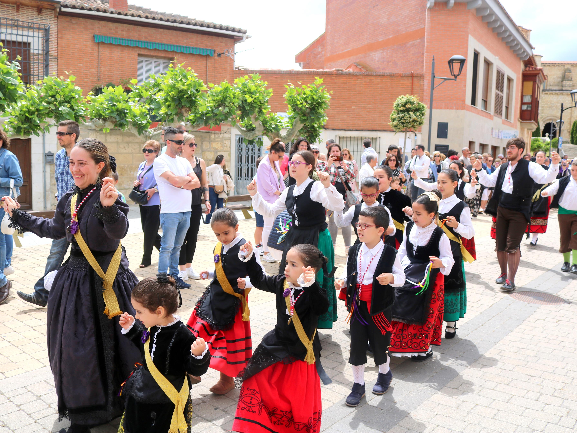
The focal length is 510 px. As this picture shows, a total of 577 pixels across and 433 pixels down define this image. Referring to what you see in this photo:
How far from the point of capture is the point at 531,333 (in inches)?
225

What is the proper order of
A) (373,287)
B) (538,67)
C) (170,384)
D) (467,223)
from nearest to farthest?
1. (170,384)
2. (373,287)
3. (467,223)
4. (538,67)

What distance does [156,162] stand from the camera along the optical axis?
251 inches

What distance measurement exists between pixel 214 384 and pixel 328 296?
1231mm

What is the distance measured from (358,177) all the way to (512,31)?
16960 mm

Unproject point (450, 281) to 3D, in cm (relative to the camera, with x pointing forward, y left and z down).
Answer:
(536, -169, 68)

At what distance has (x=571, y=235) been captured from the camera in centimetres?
879

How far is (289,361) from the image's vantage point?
3.30 metres

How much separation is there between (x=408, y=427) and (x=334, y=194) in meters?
2.22

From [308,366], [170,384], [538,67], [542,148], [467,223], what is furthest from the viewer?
[542,148]

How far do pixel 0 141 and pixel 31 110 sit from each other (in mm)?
4840

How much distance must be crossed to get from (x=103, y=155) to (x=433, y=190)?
129 inches

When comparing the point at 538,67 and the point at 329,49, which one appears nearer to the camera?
the point at 329,49

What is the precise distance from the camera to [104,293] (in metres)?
3.19

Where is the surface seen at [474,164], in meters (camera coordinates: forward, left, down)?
(7.73, -2.80, -0.79)

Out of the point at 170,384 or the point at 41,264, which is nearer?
the point at 170,384

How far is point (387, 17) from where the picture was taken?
24.7 m

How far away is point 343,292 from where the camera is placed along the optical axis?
430 centimetres

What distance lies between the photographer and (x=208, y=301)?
388cm

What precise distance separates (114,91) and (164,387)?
11884 mm

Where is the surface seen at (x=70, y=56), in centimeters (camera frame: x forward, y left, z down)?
(1839, 798, -583)

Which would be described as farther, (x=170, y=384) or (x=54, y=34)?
(x=54, y=34)

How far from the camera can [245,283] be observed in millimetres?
3498
